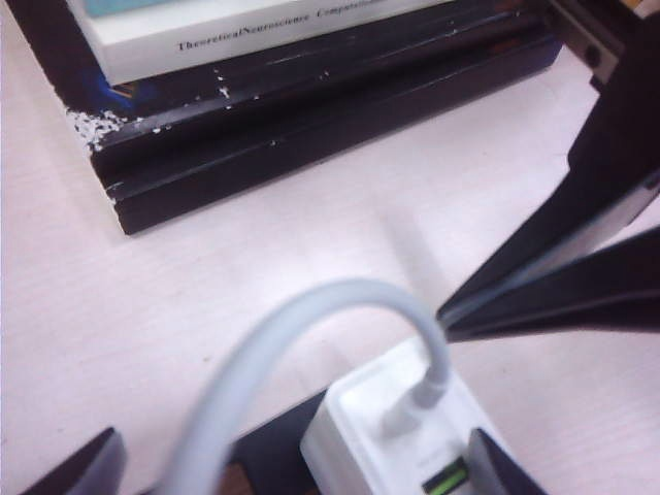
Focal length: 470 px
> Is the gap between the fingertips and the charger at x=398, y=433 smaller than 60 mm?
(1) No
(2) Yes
2
